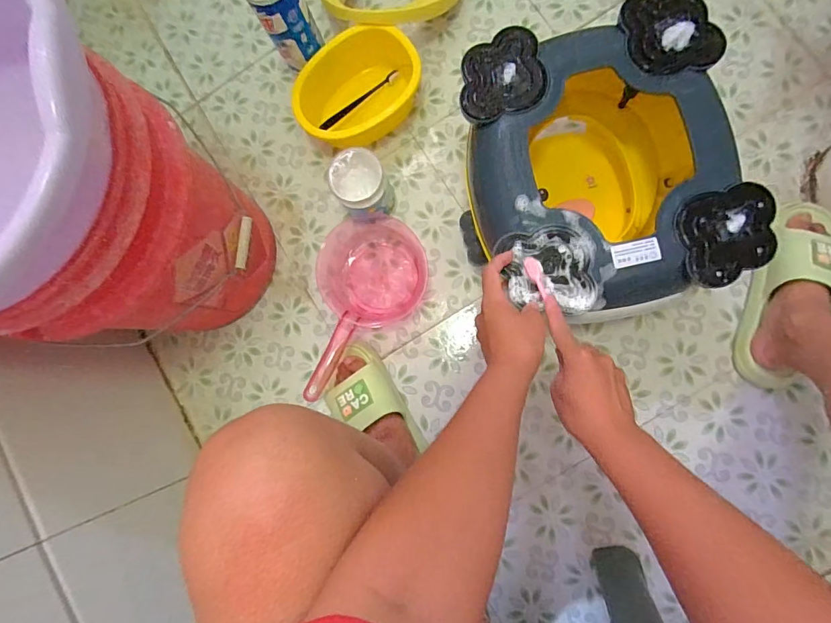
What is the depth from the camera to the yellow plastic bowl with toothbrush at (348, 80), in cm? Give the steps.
Opposite edges: (292, 87), (418, 87)
True size parallel to the image plane: about 21.0 cm
Size in the image = 418 - 292 = 126 px
Focal length: about 430 px
Depth = focal length * true size / size in the image = 430 * 21.0 / 126 = 71.7 cm
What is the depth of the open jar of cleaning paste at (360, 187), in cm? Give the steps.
Opposite edges: (359, 147), (359, 218)
True size parallel to the image plane: about 11.0 cm
Size in the image = 218 - 147 = 71 px
Depth = focal length * true size / size in the image = 430 * 11.0 / 71 = 66.6 cm
